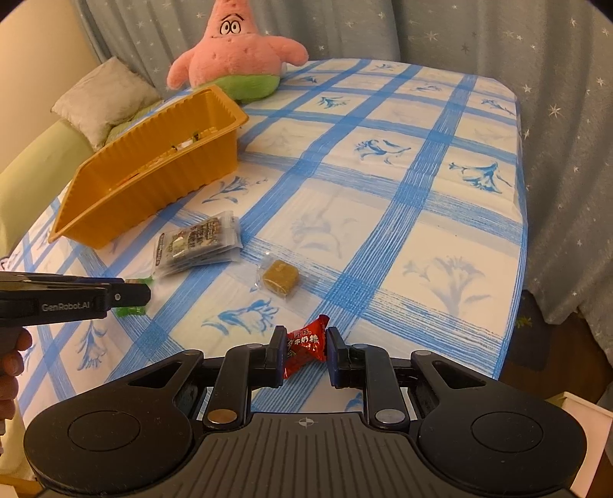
Now find how far the pink plush star @ x=237, y=49 is from the red-wrapped candy @ x=304, y=345.
Options: 25.8 centimeters | 79.5 centimeters | 139.6 centimeters | 45.3 centimeters
45.3 centimeters
Compute the depth of the red-wrapped candy @ x=304, y=345 in camera coordinates.
Options: 13.6 centimeters | 28.5 centimeters
13.6 centimeters
How far back from the lens is the cushion @ x=103, y=95?
Options: 329.3 centimeters | 171.3 centimeters | 89.1 centimeters
89.1 centimeters
Now determine: the pink plush star @ x=237, y=49 or the blue checked tablecloth @ x=383, y=192, which is farther from the camera?
Options: the blue checked tablecloth | the pink plush star
the pink plush star
Please report the distance between the lens and the spot at x=369, y=94.
Options: 38.7 centimeters | 19.8 centimeters
38.7 centimeters
